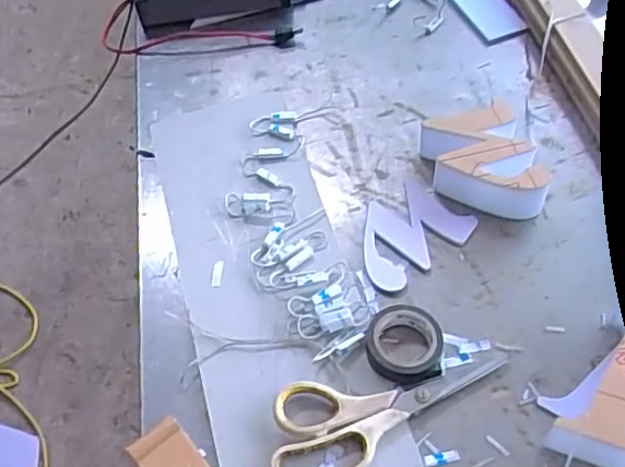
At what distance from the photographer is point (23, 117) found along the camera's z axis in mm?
1881

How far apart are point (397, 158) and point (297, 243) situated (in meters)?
0.14

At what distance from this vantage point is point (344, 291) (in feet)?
1.78

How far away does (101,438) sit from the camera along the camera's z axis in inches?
51.17

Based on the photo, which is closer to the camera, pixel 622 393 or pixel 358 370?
pixel 622 393

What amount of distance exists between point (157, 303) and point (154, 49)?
0.33m

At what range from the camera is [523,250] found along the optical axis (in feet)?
1.85

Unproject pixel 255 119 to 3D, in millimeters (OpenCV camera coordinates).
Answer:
(-58, -115, 670)

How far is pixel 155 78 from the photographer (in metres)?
0.73

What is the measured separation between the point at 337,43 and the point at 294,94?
0.10 meters

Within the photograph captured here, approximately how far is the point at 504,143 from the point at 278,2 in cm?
34.6

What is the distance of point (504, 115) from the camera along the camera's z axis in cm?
61.1

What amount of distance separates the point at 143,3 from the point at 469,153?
0.43 m

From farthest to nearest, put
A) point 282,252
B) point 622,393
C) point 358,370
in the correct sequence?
point 282,252 → point 358,370 → point 622,393

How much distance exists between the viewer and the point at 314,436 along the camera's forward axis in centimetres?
47.1

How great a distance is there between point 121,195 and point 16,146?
0.34 meters

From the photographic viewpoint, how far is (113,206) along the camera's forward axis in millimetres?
1615

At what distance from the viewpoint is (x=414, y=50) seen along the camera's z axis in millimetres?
734

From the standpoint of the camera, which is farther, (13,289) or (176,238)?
(13,289)

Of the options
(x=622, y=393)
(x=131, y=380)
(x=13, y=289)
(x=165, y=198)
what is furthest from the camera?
(x=13, y=289)

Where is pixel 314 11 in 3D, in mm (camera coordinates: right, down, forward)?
(2, -263, 785)

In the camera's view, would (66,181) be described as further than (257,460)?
Yes

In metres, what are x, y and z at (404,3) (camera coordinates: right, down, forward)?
(0.108, -0.270, 0.778)
